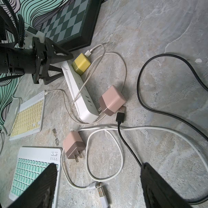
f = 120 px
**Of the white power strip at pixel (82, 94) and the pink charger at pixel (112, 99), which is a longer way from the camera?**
the white power strip

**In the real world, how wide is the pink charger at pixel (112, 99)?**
approximately 4.8 cm

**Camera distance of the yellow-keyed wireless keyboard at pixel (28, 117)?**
approximately 46.9 cm

